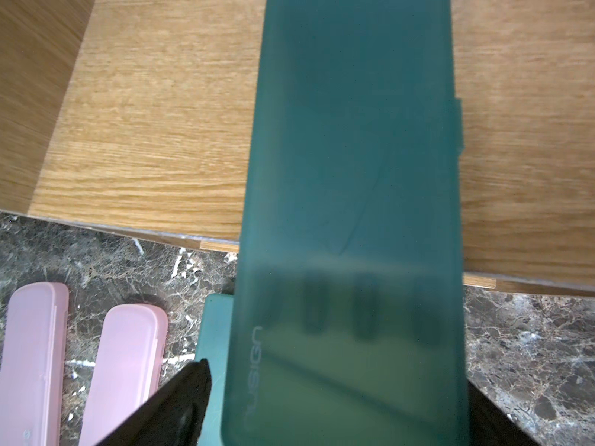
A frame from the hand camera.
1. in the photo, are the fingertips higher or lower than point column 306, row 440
higher
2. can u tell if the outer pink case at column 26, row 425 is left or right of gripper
left
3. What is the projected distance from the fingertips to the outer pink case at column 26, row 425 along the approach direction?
roughly 10.5 cm
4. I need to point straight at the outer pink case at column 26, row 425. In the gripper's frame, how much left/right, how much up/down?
left: 35.0 cm, down: 24.6 cm
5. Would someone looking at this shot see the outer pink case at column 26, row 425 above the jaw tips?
no
